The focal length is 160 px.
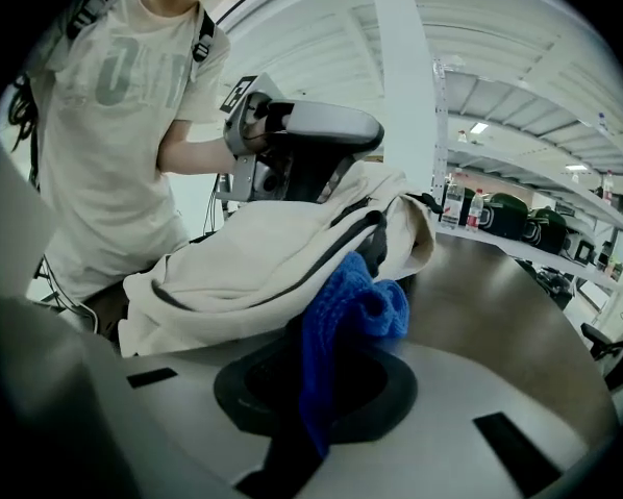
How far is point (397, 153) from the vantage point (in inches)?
21.52

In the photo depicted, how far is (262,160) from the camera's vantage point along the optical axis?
0.14m

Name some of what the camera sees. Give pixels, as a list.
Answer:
- cloth (352, 308)
- backpack (265, 252)
- table (503, 294)

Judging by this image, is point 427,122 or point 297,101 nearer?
point 297,101

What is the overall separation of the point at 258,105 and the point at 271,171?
0.07 m

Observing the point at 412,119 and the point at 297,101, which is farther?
the point at 412,119

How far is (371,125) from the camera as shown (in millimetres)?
92

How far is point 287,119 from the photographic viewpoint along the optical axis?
4.49 inches

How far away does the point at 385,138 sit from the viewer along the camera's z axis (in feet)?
1.78

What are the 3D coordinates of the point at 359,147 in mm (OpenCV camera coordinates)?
(37, -80, 106)

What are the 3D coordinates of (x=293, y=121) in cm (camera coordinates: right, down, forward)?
(-1.6, -10.2, 10.4)

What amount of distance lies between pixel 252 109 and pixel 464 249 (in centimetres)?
52.8

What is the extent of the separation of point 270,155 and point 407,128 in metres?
0.68

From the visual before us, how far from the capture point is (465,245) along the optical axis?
0.35 m

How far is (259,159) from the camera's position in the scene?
14.2 centimetres

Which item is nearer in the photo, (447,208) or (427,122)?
(427,122)

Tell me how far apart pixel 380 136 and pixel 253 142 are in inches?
4.59

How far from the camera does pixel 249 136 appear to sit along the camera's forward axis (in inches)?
5.03
